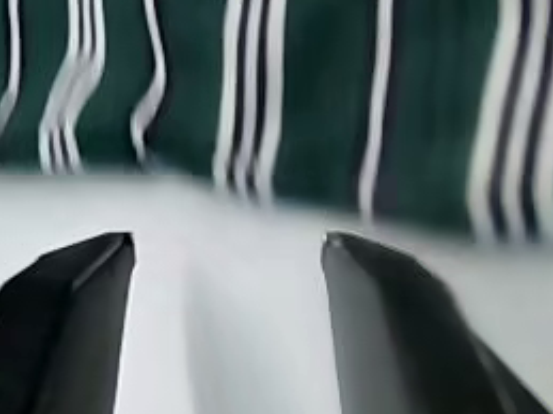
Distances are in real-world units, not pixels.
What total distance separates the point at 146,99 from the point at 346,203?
1.69 inches

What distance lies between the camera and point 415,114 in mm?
99

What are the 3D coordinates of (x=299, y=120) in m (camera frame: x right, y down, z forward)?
(0.004, -0.014, 0.106)

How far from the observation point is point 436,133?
0.322 ft

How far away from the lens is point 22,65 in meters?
0.14

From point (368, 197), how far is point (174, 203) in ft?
0.13

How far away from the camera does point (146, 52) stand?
0.388 ft

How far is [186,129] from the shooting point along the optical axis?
115mm

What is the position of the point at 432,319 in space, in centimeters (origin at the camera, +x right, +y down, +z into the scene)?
(1.6, 1.2, 7.2)

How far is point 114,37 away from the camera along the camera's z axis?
0.400 feet

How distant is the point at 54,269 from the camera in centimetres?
7.5

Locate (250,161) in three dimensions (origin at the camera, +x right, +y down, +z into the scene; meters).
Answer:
(-0.005, -0.008, 0.111)

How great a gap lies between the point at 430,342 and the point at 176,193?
0.07m

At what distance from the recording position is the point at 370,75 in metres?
0.10

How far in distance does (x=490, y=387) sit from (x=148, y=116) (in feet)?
0.25

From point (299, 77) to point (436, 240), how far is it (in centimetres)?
3.3

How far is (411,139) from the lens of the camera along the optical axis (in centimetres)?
10.0
